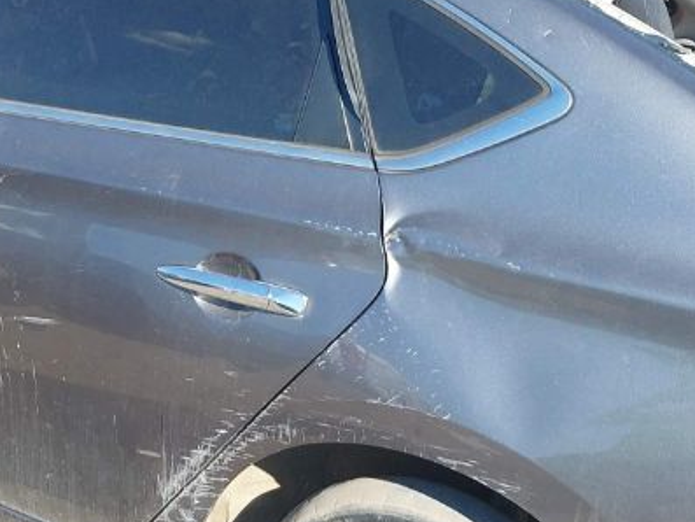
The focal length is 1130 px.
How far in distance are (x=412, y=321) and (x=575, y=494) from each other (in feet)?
1.26

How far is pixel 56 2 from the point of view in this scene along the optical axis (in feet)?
7.83

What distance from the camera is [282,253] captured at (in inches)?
81.2

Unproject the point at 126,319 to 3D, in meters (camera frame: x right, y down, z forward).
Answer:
(-0.43, 0.12, 2.16)

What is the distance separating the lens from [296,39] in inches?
85.7

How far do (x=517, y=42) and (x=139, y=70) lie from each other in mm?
770

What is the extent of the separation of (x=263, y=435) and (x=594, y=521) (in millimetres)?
601

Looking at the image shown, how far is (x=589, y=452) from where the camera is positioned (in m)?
1.89

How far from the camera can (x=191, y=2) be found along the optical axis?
7.47 feet

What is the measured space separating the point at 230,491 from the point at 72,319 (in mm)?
467

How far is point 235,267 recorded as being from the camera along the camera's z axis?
2092 millimetres

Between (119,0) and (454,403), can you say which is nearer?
(454,403)

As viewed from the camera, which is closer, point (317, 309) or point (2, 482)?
point (317, 309)

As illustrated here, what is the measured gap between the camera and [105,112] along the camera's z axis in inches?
89.8

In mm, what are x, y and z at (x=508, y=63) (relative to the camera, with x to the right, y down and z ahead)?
(280, -348, 2034)

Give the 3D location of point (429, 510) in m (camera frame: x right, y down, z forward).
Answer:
(0.14, 0.45, 2.09)

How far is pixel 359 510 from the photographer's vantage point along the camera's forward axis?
2.14 meters

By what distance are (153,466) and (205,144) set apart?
2.16ft

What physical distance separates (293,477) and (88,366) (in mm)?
484

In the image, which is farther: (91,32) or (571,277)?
(91,32)

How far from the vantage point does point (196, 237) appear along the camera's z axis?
2.11m
